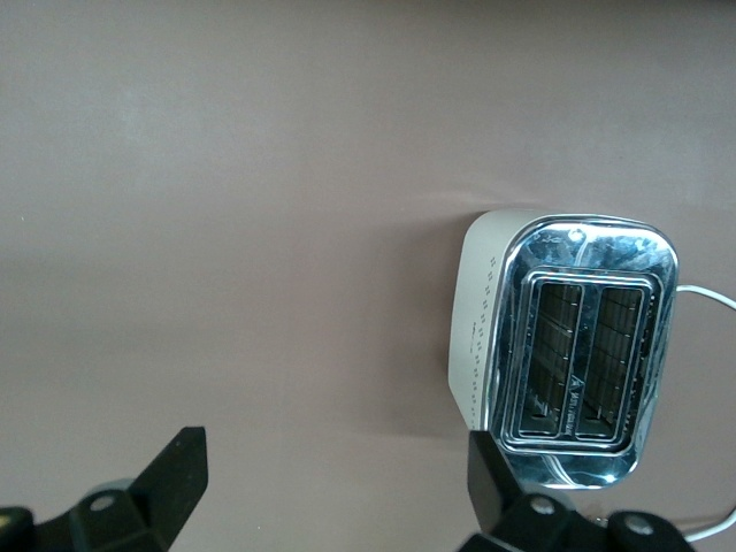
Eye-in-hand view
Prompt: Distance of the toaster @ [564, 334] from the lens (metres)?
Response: 0.393

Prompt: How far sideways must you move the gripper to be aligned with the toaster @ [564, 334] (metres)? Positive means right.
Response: 0.184

